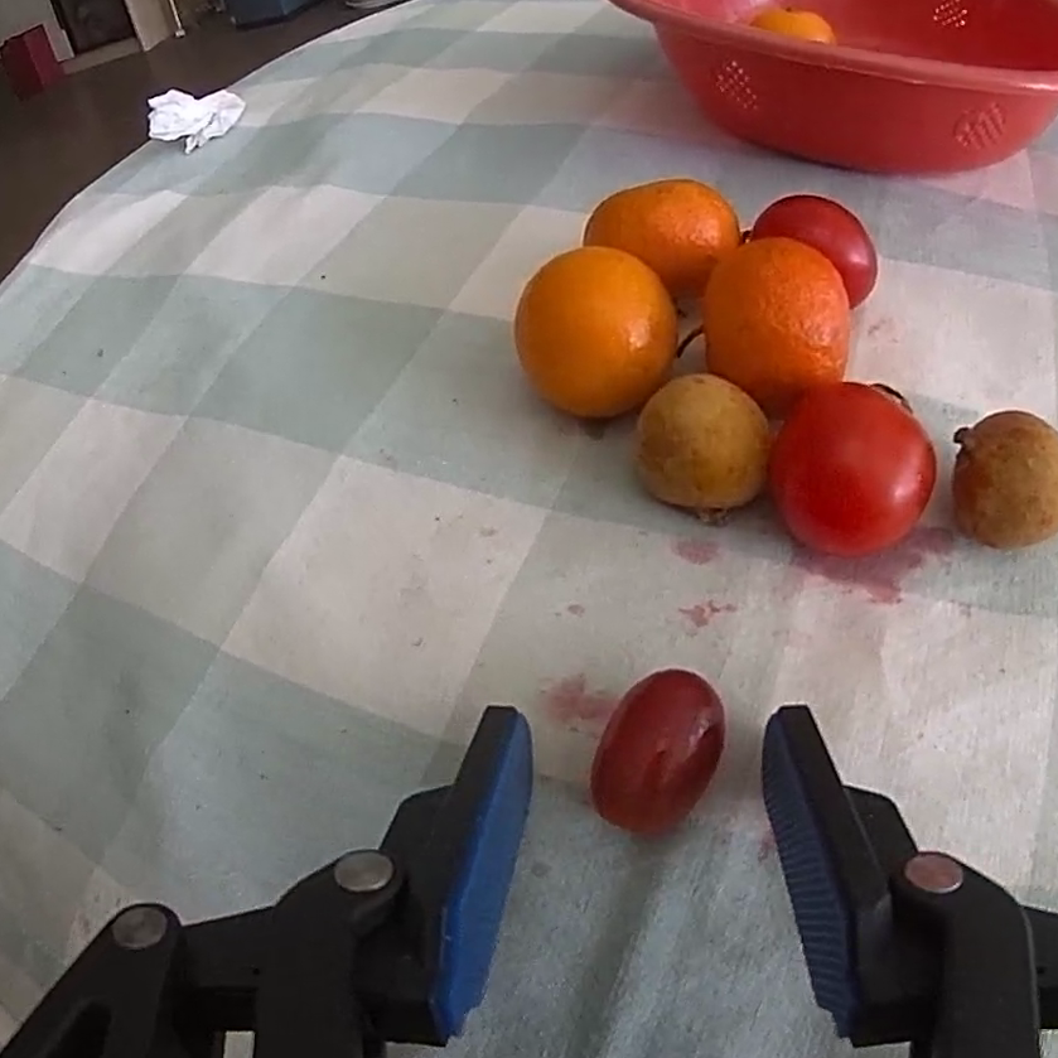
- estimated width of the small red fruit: 19 mm
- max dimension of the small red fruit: 28 mm
